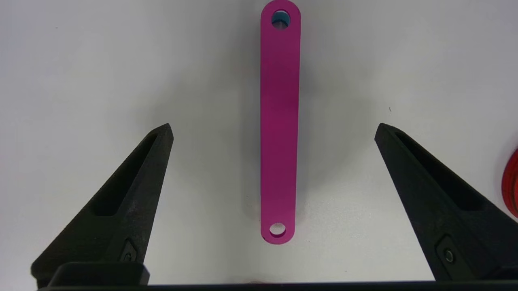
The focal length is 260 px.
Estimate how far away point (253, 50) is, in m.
0.145
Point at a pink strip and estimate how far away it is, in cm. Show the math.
Location: (279, 125)
Edge pixels: (260, 121), (298, 122)
Apparent span = √((298 − 260)² + (122 − 121)²) = 38 px
Physical span ≈ 1.9 cm
Depth = focal length × physical span / apparent span = 260 × 1.9 / 38 = 13.0 cm
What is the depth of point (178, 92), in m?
0.148
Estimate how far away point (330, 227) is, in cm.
16.7
